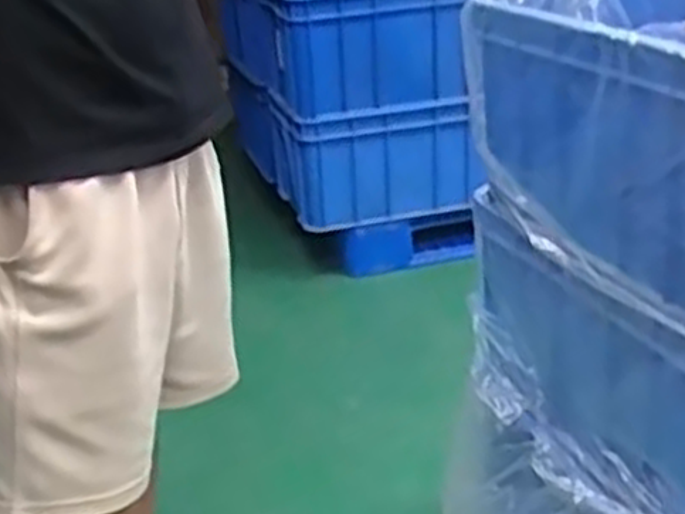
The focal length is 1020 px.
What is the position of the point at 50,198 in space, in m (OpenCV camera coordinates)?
(-0.302, -0.061, 1.041)

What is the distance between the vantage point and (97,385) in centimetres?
111.1

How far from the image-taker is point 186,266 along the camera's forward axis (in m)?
1.285

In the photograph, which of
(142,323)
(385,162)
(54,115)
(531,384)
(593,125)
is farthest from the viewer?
(385,162)

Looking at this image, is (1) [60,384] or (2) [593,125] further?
(2) [593,125]

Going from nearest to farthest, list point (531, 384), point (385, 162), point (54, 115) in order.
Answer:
point (54, 115)
point (531, 384)
point (385, 162)

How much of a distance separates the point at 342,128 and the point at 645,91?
1.732 m

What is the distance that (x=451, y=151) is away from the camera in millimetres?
2891

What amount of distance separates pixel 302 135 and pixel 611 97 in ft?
5.430

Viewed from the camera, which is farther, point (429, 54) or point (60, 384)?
point (429, 54)

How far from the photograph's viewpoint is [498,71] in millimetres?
1535

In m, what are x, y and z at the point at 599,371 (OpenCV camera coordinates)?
(0.338, 0.151, 1.367)

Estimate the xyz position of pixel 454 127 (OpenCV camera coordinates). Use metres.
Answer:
(0.305, -0.356, 2.831)

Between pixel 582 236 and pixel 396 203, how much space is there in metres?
1.613

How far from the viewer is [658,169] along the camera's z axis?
1.152 metres

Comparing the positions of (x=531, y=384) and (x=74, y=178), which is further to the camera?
(x=531, y=384)

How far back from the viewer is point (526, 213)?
145.7 cm

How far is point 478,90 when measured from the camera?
63.77 inches

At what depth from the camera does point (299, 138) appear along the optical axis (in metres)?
2.822

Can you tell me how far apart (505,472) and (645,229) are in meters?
0.516

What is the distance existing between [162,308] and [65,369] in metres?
0.133

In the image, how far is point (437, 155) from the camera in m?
2.853

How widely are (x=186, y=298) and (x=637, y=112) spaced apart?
584 millimetres
